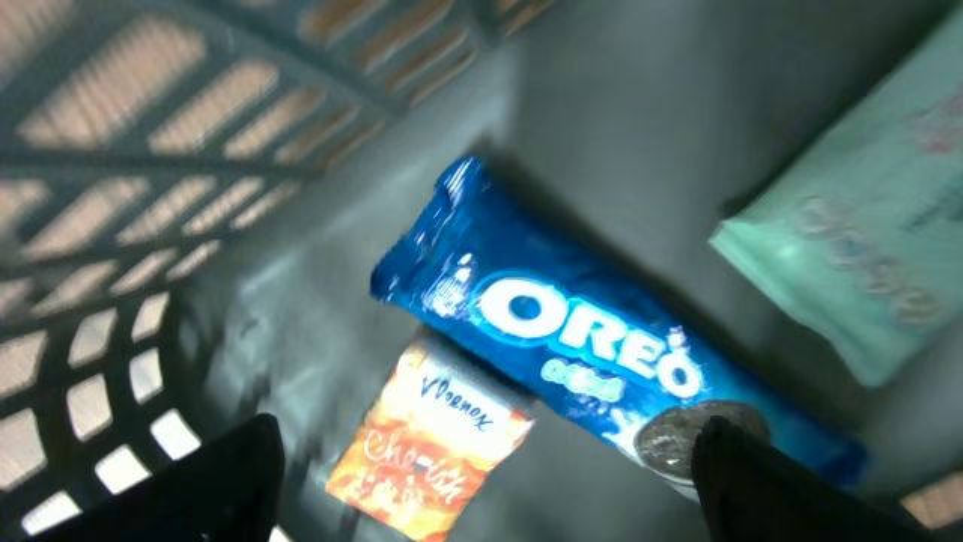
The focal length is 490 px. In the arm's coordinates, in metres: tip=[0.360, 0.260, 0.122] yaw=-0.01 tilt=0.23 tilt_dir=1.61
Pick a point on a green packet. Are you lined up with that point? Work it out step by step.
Green packet: at (844, 243)
Where the gripper would land: (486, 317)
Offset right in the image ≈ 0.120 m
Offset up in the image ≈ 0.028 m
Image right, in the arm's axes = (cos(yaw), sin(yaw)) = (cos(-0.01), sin(-0.01)) = (1.000, -0.010)
Image up, in the arm's axes = (-sin(yaw), cos(yaw)) = (0.010, 1.000)
Move = offset right × image right + offset up × image up = 0.120 × (1.000, -0.010) + 0.028 × (0.010, 1.000) = (0.120, 0.027) m
Target = tip + move = (0.360, 0.260) + (0.120, 0.027) = (0.480, 0.287) m
Distance to move = √(0.120² + 0.027²) = 0.123 m
Lined up (within 0.02 m)? 0.123 ≥ 0.02, so no
